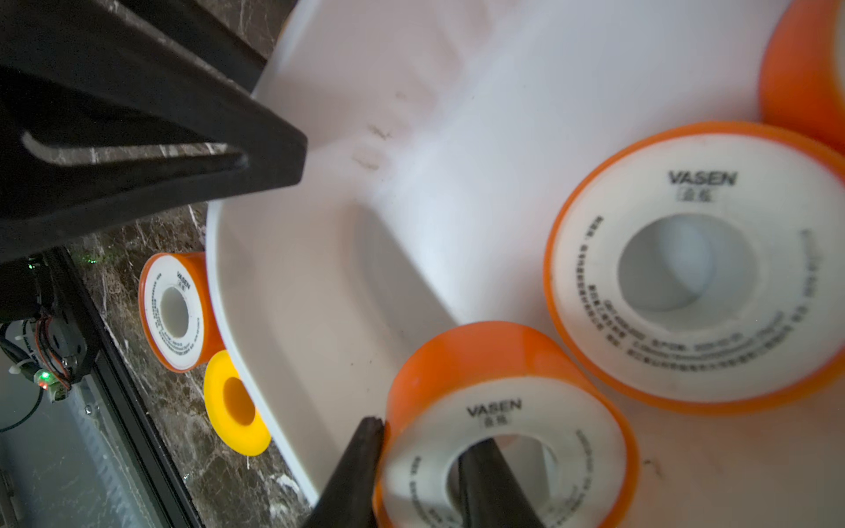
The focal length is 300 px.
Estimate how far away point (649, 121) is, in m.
0.098
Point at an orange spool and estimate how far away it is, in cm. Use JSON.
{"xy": [174, 298], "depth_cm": 19.1}
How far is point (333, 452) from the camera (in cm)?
9.7
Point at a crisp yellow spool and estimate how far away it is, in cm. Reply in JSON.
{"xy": [239, 426], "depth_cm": 17.0}
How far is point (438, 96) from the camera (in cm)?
12.2
